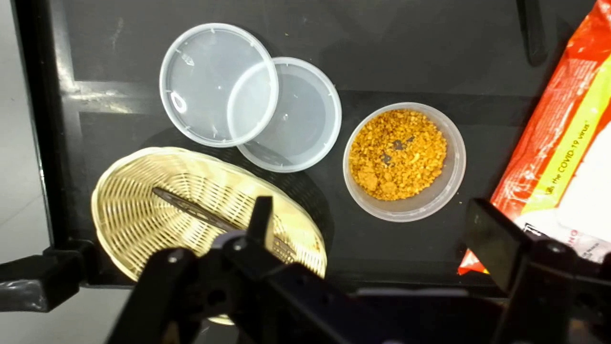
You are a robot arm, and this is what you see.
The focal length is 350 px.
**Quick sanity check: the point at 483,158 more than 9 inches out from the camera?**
Yes

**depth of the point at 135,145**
Roughly 14.9 inches

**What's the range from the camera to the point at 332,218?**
Roughly 15.8 inches

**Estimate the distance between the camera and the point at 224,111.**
Roughly 14.4 inches

